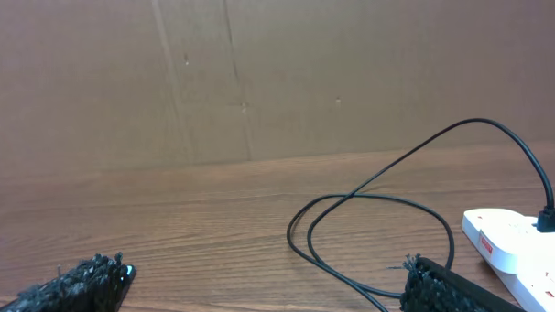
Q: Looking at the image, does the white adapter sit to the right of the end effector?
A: yep
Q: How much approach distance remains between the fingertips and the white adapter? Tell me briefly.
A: Roughly 133 millimeters.
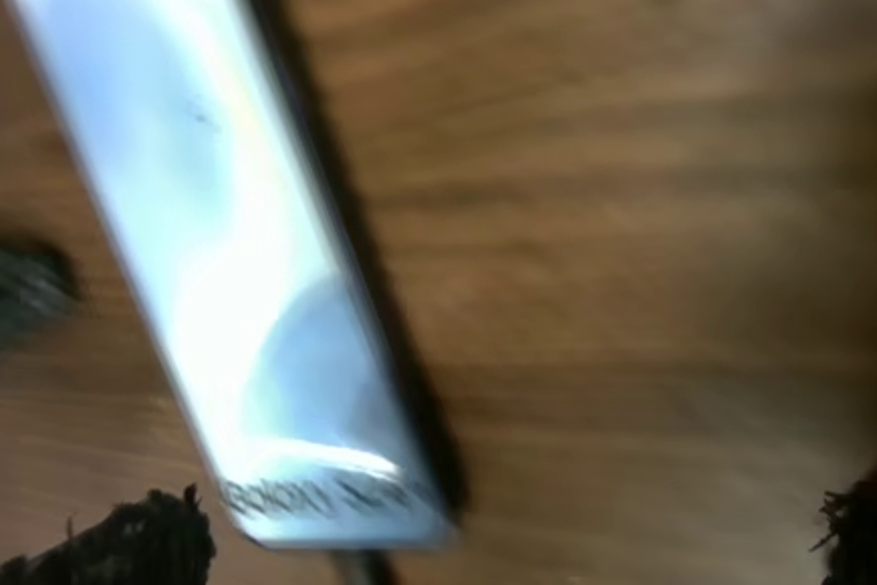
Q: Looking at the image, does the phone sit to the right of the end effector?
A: nope
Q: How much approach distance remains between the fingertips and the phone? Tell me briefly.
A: Roughly 67 millimeters.
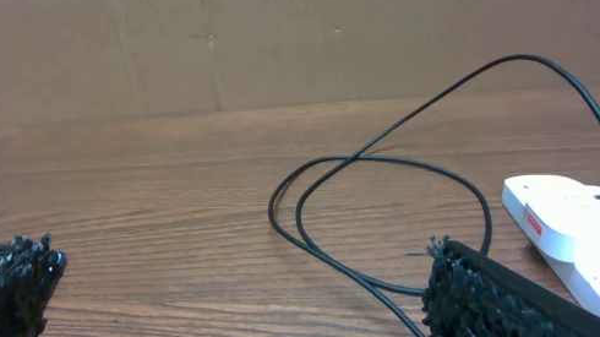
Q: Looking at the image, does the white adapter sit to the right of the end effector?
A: yep
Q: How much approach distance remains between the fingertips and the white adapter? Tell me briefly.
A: Roughly 132 millimeters.
